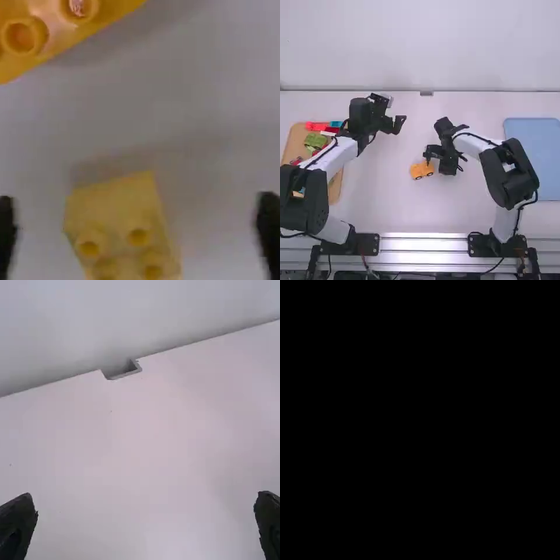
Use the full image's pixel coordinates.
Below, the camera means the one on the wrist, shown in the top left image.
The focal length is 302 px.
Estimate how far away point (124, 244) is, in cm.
9.5
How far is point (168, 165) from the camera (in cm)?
11.1
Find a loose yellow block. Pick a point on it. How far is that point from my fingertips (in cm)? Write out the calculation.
Where the fingertips would meet: pixel (137, 211), depth ~ 9.5 cm
Loose yellow block: pixel (118, 208), depth ~ 9.6 cm
Ahead = object depth - fingertip depth = 9.6 - 9.5 = 0.1 cm
Right of the fingertips ~ -0.6 cm
Down from the fingertips ~ 0.0 cm
Straight-line distance = sqrt(ahead**2 + right**2 + down**2) = sqrt(0.1**2 + (-0.6)**2 + 0.0**2) = 0.6 cm
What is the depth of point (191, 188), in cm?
11.5
